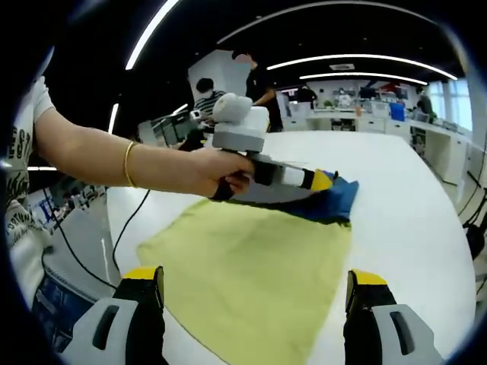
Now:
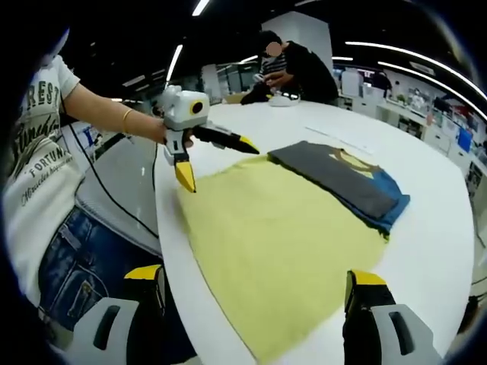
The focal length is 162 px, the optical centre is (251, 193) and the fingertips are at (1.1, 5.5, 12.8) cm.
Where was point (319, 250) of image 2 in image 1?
[285, 263]
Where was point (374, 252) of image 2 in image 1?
[339, 243]
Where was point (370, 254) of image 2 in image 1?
[337, 247]
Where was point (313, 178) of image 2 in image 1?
[259, 202]
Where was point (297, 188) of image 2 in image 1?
[245, 217]
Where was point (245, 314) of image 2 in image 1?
[235, 348]
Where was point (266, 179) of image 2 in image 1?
[216, 217]
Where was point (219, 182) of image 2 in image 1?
[171, 234]
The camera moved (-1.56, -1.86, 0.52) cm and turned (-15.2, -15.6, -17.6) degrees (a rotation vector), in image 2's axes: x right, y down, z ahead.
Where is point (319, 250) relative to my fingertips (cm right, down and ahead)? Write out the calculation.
Same point in image 1: (285, 263)
Lens distortion: noticeable, but triangulation still works here
Corrected for the turn = (285, 263) rotated by (15.2, 15.6, 17.6) degrees = (312, 234)
Disparity in y = 234 - 250 = -16 px
Pixels from centre = 234 - 193 = 41 px
Depth = (focal length * move down - pixels from centre * move ahead) / disparity = (162 * (-1.86) - 41 * 0.52) / (-16) = (-301.32 - 21.32) / (-16) = -322.64 / (-16) = 20.2 cm
Right of the camera: about 9.5 cm
Down from the camera: about 7.9 cm
From the fingertips = (right, down, depth) - fingertips = (9.5, 7.9, 20.2) - (1.1, 5.5, 12.8) = (8.4, 2.4, 7.4) cm
Between the fingers? no
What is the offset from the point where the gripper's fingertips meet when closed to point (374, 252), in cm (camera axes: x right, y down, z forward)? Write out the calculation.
Same point in image 1: (339, 243)
Lens distortion: too large to triangulate
Estimated depth: about 16.9 cm
Right of the camera: about 17.3 cm
Down from the camera: about 8.2 cm
From the fingertips = (right, down, depth) - fingertips = (17.3, 8.2, 16.9) - (1.1, 5.5, 12.8) = (16.2, 2.7, 4.1) cm
Between the fingers? no
